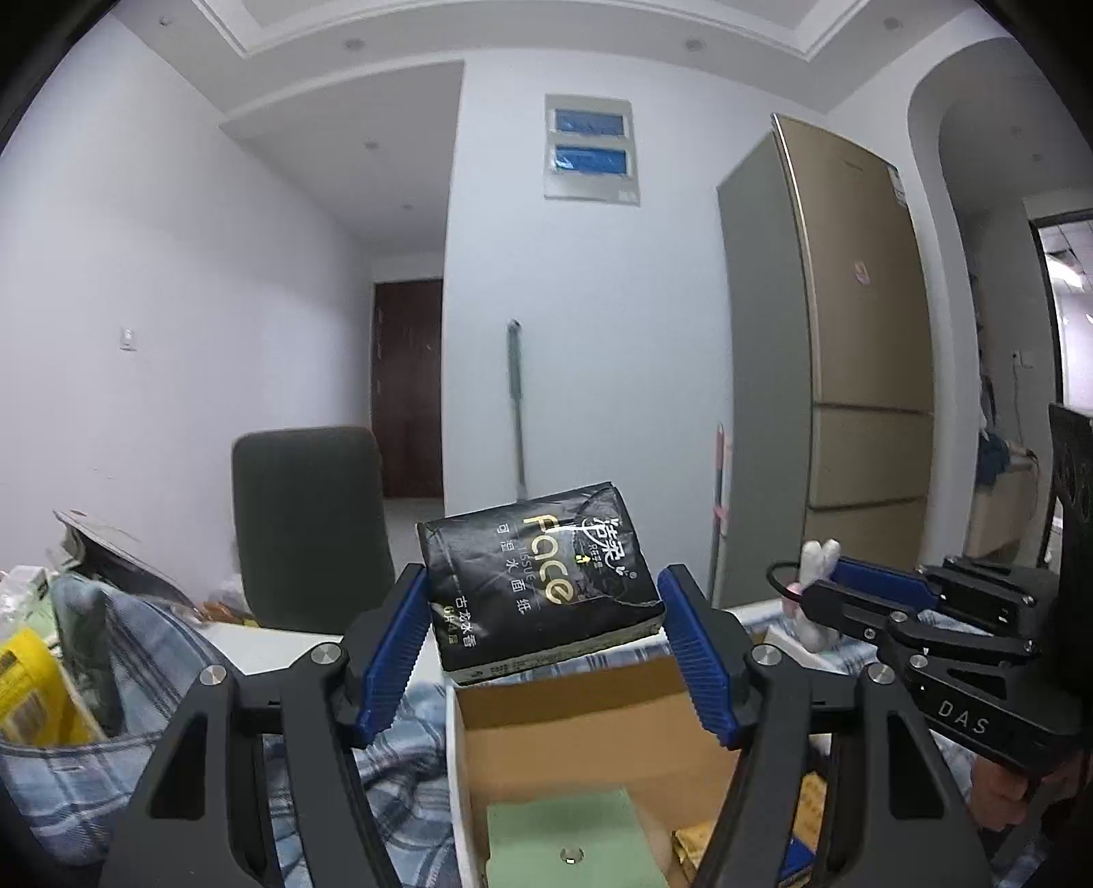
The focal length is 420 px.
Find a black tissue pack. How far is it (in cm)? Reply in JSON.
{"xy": [540, 594], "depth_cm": 11.0}
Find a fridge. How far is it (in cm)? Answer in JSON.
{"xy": [854, 355], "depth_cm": 80.8}
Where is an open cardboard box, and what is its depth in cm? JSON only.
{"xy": [581, 725], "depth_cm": 23.4}
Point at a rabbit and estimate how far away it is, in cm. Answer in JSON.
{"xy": [817, 567], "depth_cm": 15.6}
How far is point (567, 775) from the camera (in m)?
0.19
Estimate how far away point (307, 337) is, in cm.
252.1
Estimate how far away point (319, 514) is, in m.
0.83
